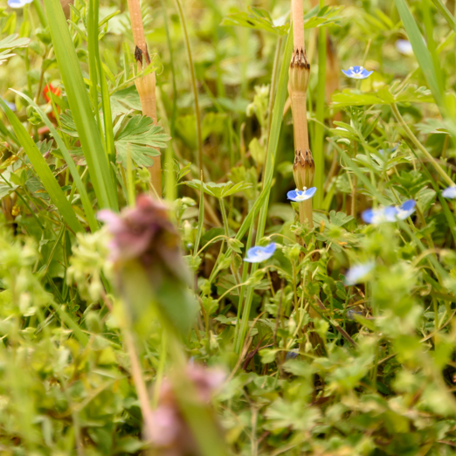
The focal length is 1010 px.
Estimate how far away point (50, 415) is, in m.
0.353
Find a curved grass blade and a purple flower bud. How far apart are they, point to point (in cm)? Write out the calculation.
Curved grass blade: pixel (67, 162), depth ≈ 40.2 cm
Purple flower bud: pixel (145, 238), depth ≈ 30.6 cm
Difference in the image plane ≈ 4.8 cm
Depth difference = 40.2 - 30.6 = 9.6 cm
Distance = √(difference in the image plane² + depth difference²) = √(4.8² + 9.6²) = 10.7 cm
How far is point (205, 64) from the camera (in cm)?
56.3
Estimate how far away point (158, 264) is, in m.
0.306
